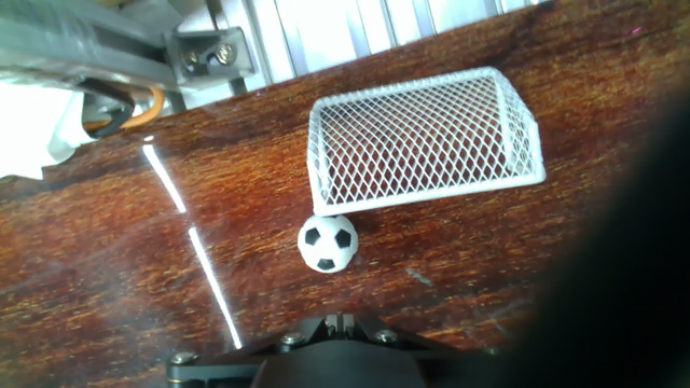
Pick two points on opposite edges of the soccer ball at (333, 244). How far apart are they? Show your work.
Actual size ≈ 3.3 cm
Opposite edges: (298, 244), (357, 244)
Size in pixels = 357 - 298 = 59 px
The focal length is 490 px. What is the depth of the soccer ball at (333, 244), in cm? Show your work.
Depth = focal length × actual size / size in pixels = 490 × 3.3 / 59 = 27.4 cm
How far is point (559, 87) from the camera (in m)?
0.28
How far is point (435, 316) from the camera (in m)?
0.30
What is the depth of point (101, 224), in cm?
31.4
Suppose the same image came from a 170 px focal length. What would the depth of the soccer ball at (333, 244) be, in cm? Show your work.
Depth = focal length × actual size / size in pixels = 170 × 3.3 / 59 = 9.5 cm
